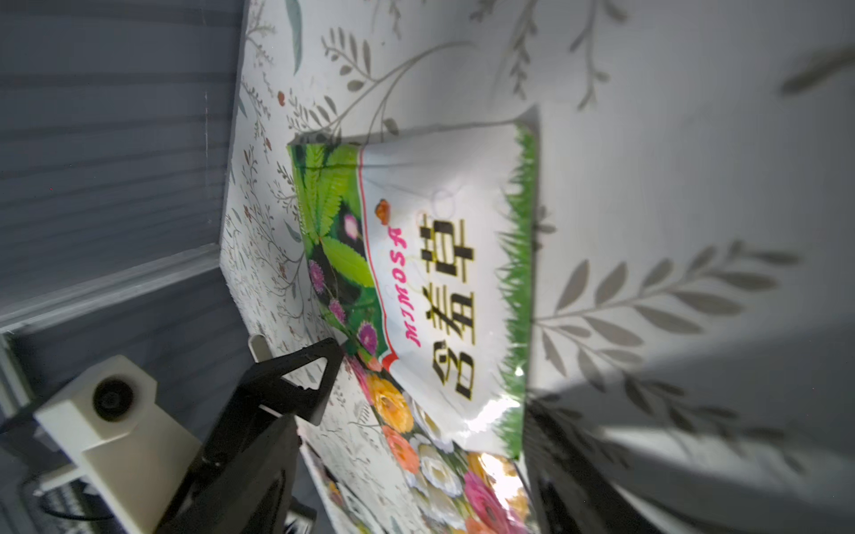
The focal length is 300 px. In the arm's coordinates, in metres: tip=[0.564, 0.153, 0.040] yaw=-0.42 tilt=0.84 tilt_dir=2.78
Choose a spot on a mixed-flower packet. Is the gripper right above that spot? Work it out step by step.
Mixed-flower packet: pixel (417, 208)
Spot straight below the gripper: (467, 386)
Error right in the image ≈ -0.027 m
Error up in the image ≈ 0.057 m
Image right, in the arm's axes = (cos(yaw), sin(yaw)) = (cos(-0.42), sin(-0.42)) = (0.913, -0.408)
Image up, in the arm's axes = (-sin(yaw), cos(yaw)) = (0.408, 0.913)
Move = error right · image right + error up · image up = -0.027 · (0.913, -0.408) + 0.057 · (0.408, 0.913) = (-0.001, 0.063) m
New position = tip + move = (0.564, 0.153) + (-0.001, 0.063) = (0.563, 0.216) m
Distance to move = √((-0.001)² + 0.063²) = 0.063 m
Lined up (within 0.02 m)? 0.063 ≥ 0.02, so no
